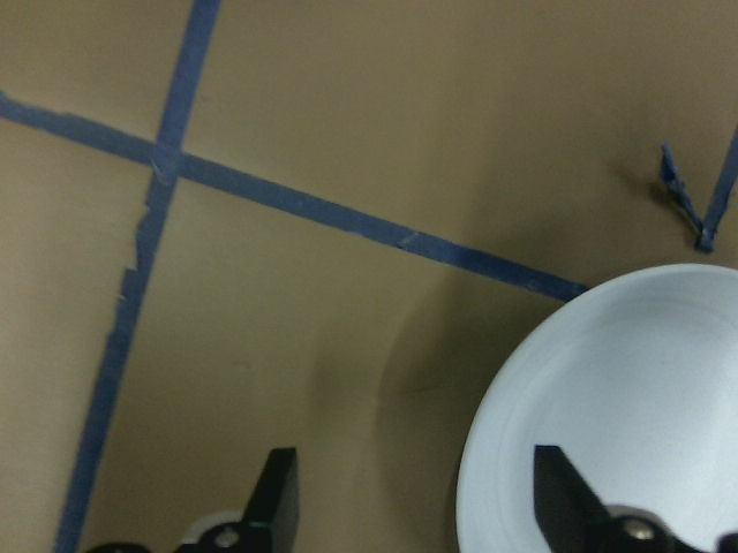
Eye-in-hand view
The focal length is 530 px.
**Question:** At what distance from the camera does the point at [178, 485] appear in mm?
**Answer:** 248

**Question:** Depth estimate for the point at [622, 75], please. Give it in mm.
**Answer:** 262

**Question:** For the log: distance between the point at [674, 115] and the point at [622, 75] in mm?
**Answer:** 35

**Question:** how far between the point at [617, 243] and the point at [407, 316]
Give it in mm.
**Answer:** 114

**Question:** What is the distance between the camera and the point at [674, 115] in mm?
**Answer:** 268

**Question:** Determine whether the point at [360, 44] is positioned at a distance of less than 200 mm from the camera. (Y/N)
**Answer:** N.

